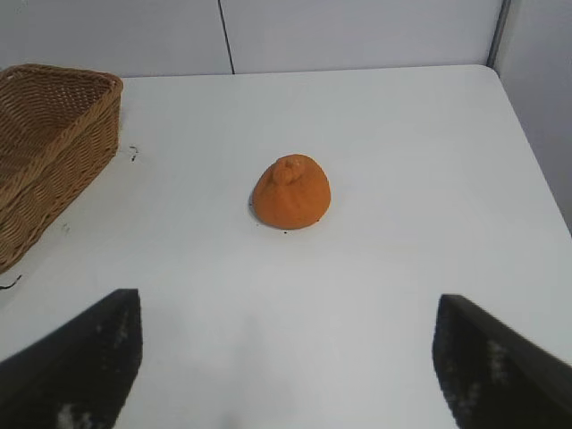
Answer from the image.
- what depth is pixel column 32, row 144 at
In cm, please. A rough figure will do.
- Seen from the camera, pixel column 32, row 144 lies at a depth of 58 cm.
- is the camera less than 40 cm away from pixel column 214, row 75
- no
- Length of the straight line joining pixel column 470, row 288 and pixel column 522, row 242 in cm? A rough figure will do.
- distance from pixel column 470, row 288 to pixel column 522, row 242 is roughly 8 cm
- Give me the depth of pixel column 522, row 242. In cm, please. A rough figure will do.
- Along the camera's viewing axis, pixel column 522, row 242 is 45 cm out.
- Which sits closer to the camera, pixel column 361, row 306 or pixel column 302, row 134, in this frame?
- Comparing pixel column 361, row 306 and pixel column 302, row 134, the smaller distance from the camera belongs to pixel column 361, row 306.
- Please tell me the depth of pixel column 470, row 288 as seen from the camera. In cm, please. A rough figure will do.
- From the lens, pixel column 470, row 288 is about 42 cm away.
